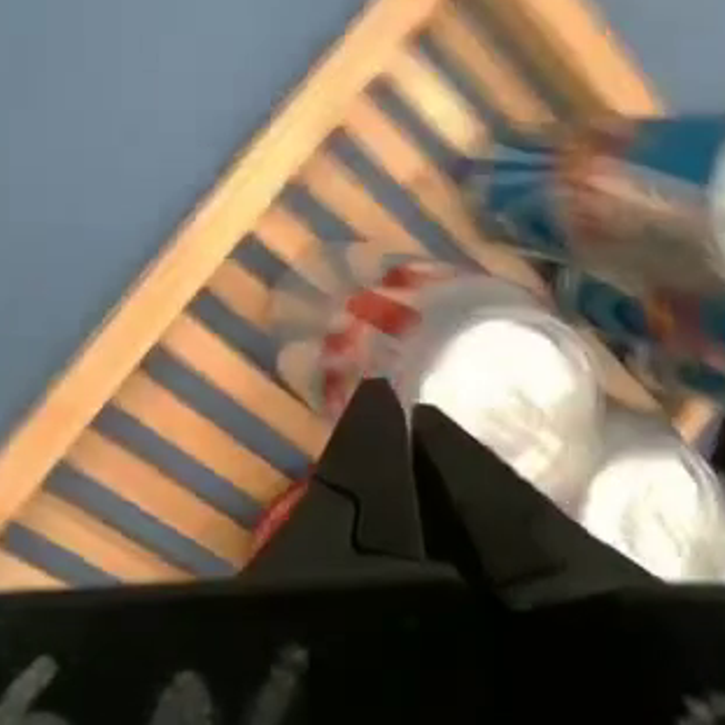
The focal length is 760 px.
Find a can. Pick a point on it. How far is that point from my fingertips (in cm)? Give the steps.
Where the fingertips would meet: pixel (430, 440), depth ≈ 10.9 cm
Can: pixel (705, 203), depth ≈ 19.6 cm
Forward = object depth - fingertip depth = 19.6 - 10.9 = 8.7 cm
Right of the fingertips ≈ 8.0 cm
Down from the fingertips ≈ -4.7 cm
Distance = sqrt(forward^2 + right^2 + down^2) = sqrt(8.7^2 + 8.0^2 + (-4.7)^2) = 12.7 cm
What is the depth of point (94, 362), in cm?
26.4
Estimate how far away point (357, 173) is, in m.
0.31
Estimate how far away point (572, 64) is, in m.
0.29
